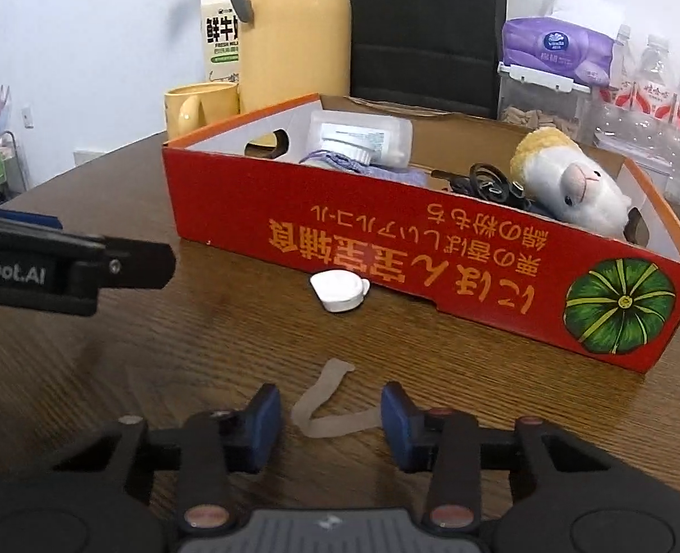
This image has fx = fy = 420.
How far back from the lens is the point at 499,442 (inches)? 3.3 inches.
Distance of the point at 188,112 from the lens (inches)? 16.5 inches.
Which is further off, the point at 473,477 or the point at 569,306? The point at 569,306.
From where the camera is, is the point at 580,433 the more distant one compared to the point at 128,440? True or false? True.
